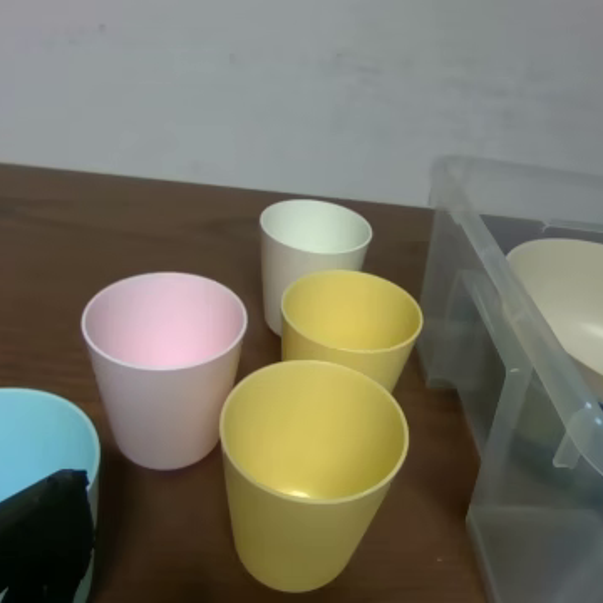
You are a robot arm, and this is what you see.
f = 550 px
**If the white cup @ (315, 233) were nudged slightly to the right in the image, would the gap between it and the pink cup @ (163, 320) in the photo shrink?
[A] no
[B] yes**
A

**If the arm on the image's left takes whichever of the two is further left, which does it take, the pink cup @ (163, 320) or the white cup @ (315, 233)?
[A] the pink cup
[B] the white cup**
A

